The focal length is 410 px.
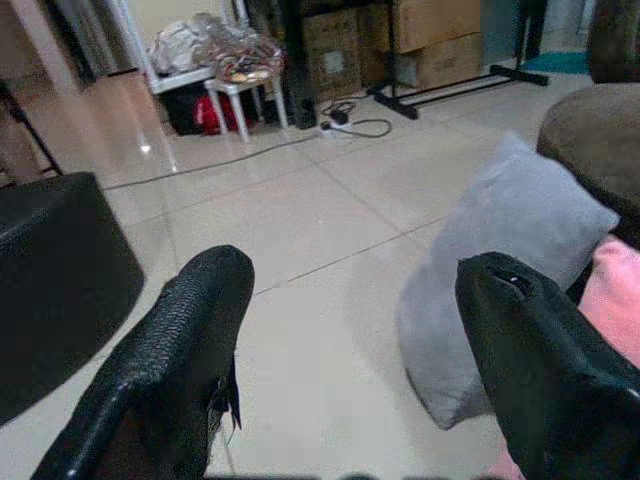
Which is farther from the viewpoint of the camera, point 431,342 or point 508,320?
point 431,342

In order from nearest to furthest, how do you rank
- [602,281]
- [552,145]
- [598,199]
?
[602,281]
[598,199]
[552,145]

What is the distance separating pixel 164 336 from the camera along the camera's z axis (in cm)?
6.3

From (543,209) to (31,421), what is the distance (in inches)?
38.93

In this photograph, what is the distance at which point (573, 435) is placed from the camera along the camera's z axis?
0.063 m

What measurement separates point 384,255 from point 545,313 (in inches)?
37.25

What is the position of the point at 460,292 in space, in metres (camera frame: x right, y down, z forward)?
(0.033, 0.013, 0.101)

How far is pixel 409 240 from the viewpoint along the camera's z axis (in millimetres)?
1042

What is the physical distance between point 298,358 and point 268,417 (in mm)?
128

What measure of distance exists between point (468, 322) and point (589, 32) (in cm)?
83.1

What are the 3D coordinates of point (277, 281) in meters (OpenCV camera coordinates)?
(-0.117, 0.100, 0.989)

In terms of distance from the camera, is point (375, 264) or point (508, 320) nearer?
point (508, 320)

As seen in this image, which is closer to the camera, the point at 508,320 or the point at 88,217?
the point at 508,320

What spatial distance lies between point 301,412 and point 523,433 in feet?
2.277

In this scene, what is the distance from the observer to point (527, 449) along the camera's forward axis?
0.075 metres

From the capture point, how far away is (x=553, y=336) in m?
0.065

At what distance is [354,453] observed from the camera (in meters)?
0.643

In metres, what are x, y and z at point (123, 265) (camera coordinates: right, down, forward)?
(-0.488, 0.061, 0.976)

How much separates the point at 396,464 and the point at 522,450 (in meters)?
0.626

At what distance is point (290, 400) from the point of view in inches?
28.89

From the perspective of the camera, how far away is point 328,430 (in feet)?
2.230

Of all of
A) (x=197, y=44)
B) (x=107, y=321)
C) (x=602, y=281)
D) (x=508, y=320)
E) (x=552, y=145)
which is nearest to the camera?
(x=508, y=320)

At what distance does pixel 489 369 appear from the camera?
0.089 metres
